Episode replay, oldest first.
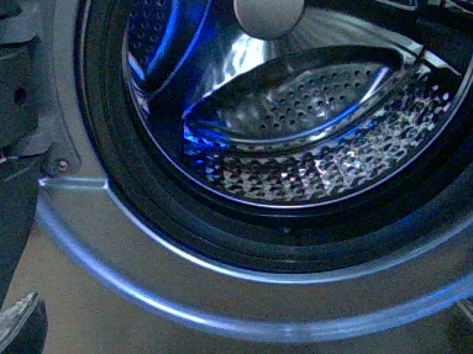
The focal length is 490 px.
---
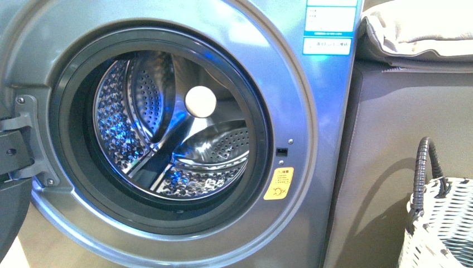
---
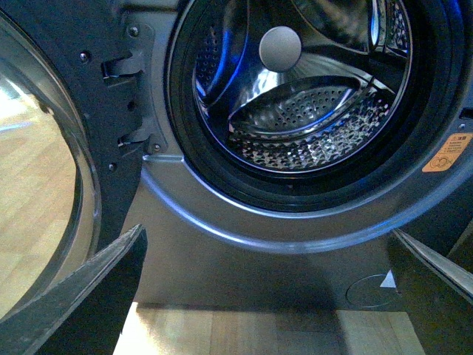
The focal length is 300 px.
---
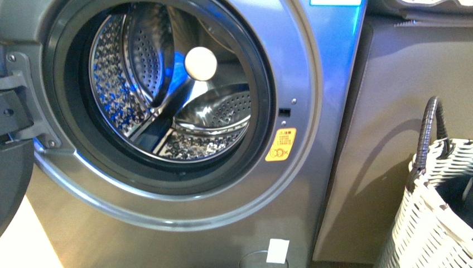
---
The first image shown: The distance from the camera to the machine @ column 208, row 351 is 52.8 centimeters.
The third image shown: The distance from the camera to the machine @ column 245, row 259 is 54.5 centimeters.
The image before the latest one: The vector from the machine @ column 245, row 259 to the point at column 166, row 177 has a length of 21.6 centimeters.
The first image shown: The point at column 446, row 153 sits 50.6 centimeters from the camera.
